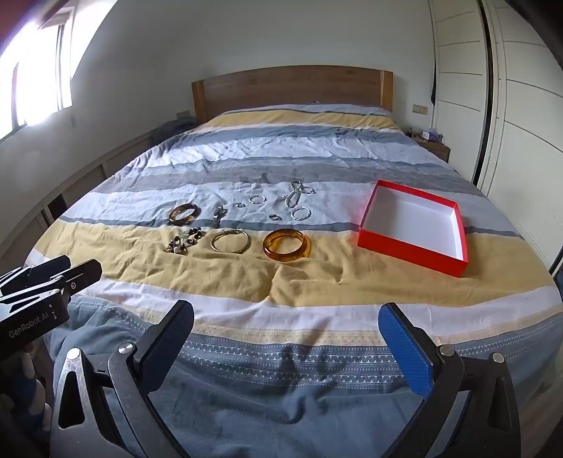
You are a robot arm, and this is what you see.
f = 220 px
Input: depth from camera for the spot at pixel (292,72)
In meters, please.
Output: 1.475 meters
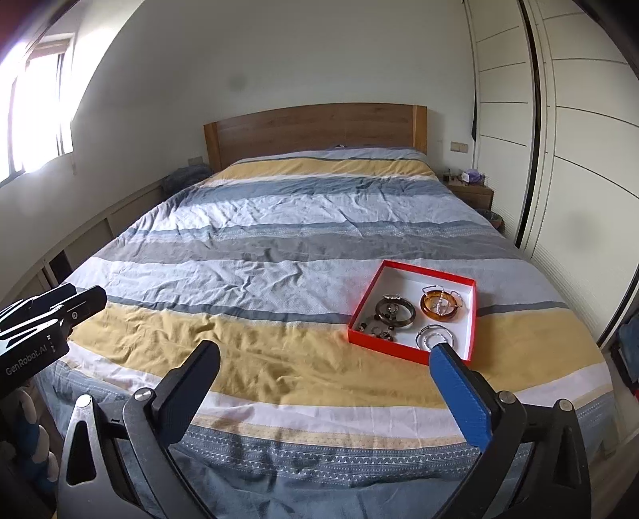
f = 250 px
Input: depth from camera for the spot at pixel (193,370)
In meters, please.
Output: 0.082 meters
